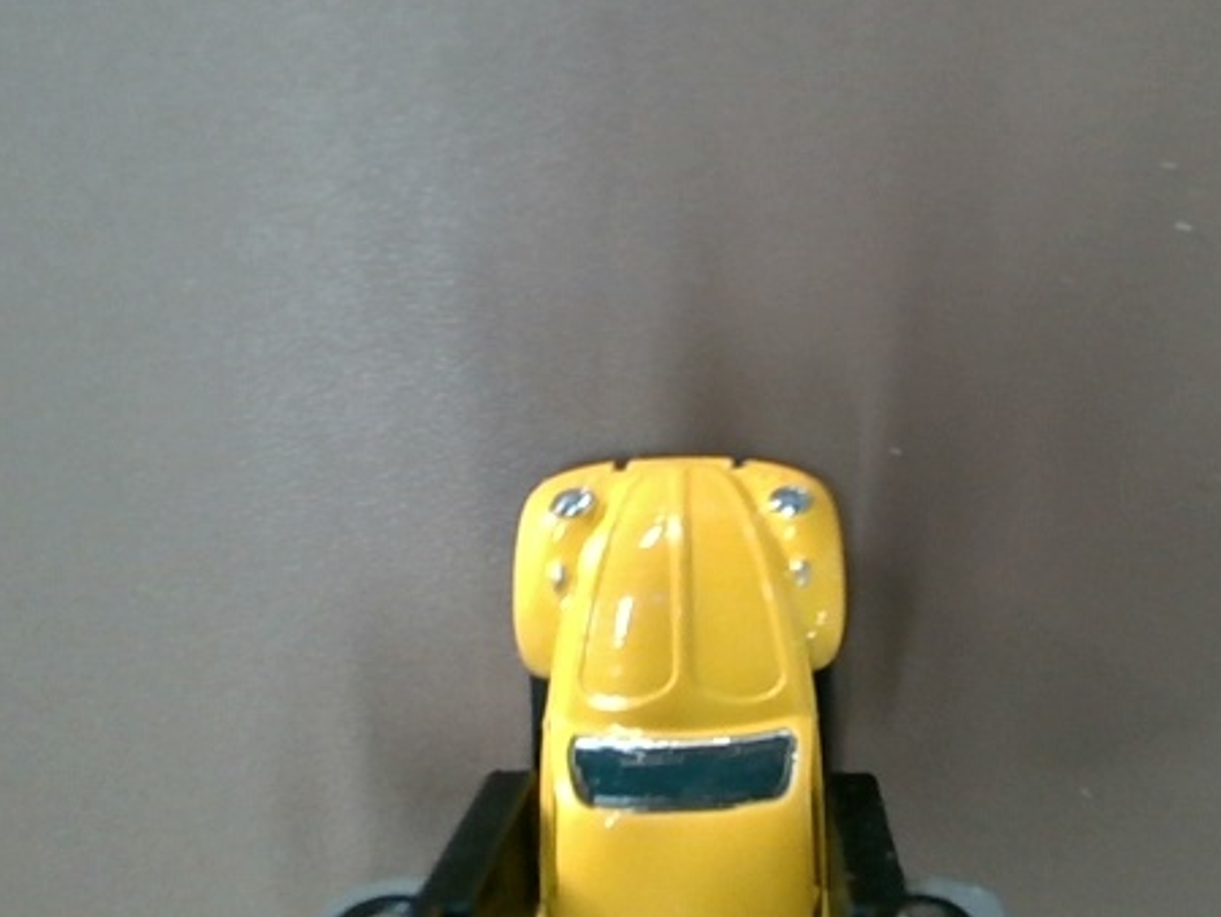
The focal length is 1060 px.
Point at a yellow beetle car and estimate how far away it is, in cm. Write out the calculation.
Position in the image: (676, 581)
Opposite edges: (541, 763), (820, 763)
Size in pixels = 820 − 541 = 279 px
Real size ≈ 3.6 cm
Distance = focal length × real size / size in pixels = 1060 × 3.6 / 279 = 13.7 cm
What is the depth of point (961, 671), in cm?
17.0
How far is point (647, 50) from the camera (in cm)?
15.7
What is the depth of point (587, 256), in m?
0.159
